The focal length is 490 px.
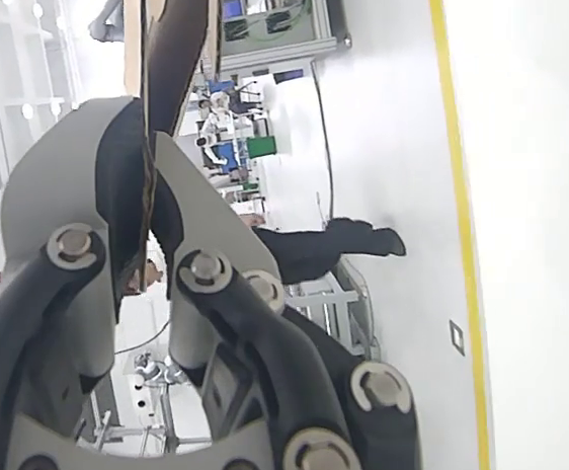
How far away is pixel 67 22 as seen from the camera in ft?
18.28

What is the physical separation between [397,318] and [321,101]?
1.70 m

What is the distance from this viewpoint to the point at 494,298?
0.51 meters

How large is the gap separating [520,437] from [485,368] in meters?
1.93

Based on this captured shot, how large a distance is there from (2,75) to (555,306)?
5.90 m

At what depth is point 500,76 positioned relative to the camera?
40.8 cm

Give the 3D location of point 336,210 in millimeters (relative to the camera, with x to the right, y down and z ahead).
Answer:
(414, -211, 4262)

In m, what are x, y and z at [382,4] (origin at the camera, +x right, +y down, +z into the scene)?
(0.480, -1.088, 2.356)

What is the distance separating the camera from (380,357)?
155.75 inches

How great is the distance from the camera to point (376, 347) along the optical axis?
3.97 m

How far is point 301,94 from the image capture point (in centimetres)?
465.4

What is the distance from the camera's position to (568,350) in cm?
41.4

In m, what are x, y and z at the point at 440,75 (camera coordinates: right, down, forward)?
(0.601, -0.617, 2.015)

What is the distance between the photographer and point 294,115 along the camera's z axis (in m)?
5.16

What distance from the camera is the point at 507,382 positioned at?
1.695 ft
